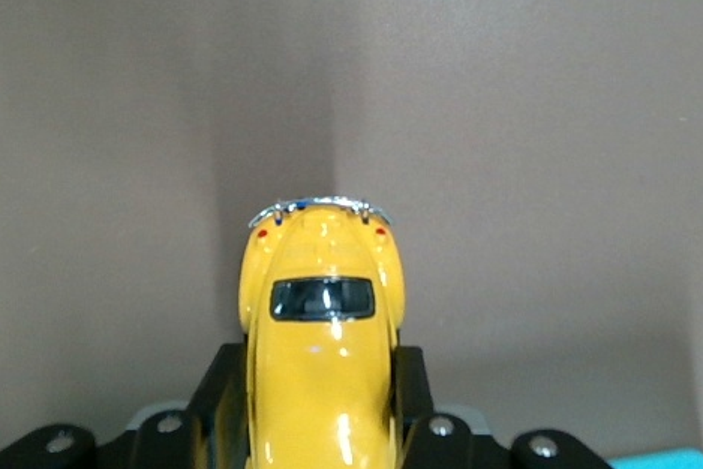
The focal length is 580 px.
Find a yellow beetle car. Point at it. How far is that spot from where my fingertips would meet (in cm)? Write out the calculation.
Where the fingertips would meet: pixel (323, 379), depth: about 16.4 cm
Yellow beetle car: pixel (323, 282), depth: about 14.9 cm
Forward = object depth - fingertip depth = 14.9 - 16.4 = -1.5 cm
Right of the fingertips: about 0.1 cm
Down from the fingertips: about -3.0 cm
Total distance = sqrt(forward^2 + right^2 + down^2) = sqrt((-1.5)^2 + 0.1^2 + (-3.0)^2) = 3.4 cm
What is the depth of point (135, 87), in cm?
23.1
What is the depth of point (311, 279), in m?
0.150
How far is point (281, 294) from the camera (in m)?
0.150
